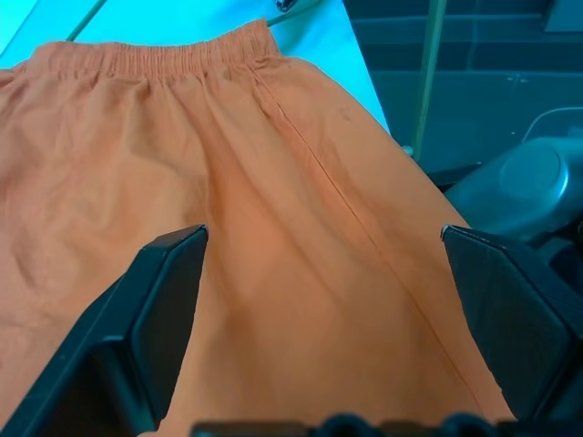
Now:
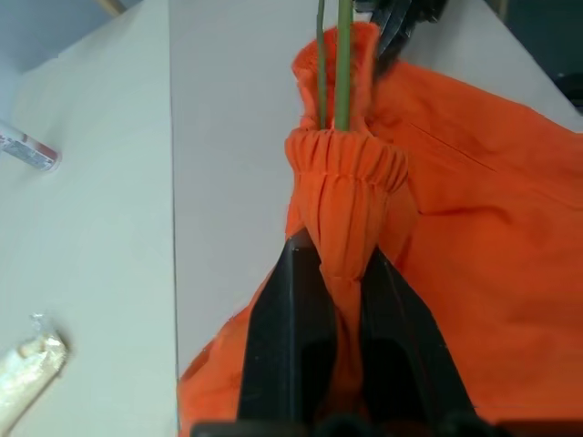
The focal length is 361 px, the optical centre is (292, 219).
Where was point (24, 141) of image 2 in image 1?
out of view
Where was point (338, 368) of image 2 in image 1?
on the gripper
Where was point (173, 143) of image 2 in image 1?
out of view
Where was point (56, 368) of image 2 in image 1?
out of view
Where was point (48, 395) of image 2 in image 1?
out of view
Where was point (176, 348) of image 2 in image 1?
out of view
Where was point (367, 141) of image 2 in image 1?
moved
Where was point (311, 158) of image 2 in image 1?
moved
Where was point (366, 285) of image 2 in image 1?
on the gripper
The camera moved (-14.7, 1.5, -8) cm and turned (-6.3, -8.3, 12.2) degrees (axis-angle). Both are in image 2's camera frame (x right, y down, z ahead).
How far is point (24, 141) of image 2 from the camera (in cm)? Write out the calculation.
Match in image 1: out of view, so can't triangulate
Depth ≈ 49.6 cm
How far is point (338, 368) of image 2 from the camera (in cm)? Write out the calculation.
Match in image 1: it moves with the camera, so can't triangulate
Depth ≈ 6.4 cm
